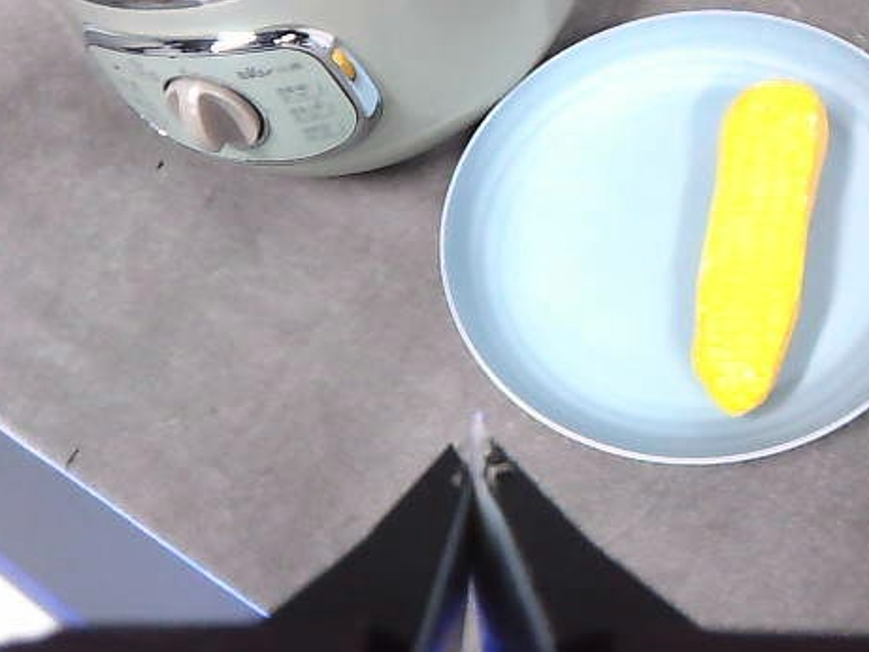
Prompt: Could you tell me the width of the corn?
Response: I'd say 34 millimeters.

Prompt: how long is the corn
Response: I'd say 130 millimeters.

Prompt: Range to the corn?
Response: The camera is 324 millimeters from the corn.

